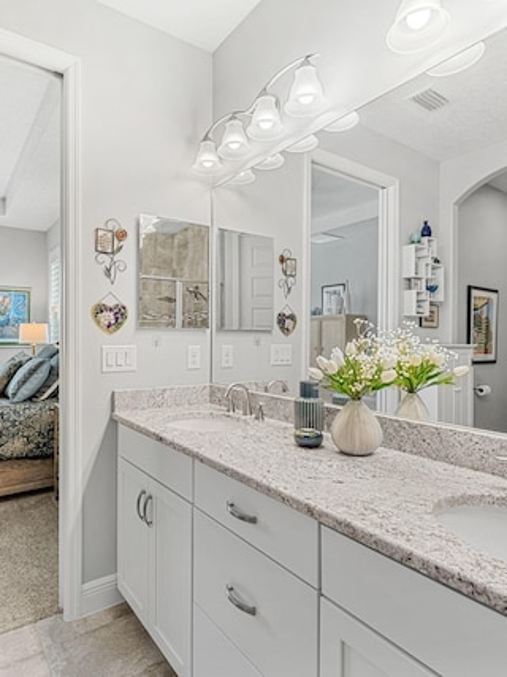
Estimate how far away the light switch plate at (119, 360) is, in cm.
196.4
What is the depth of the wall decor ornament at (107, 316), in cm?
193.9
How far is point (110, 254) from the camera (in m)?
1.938
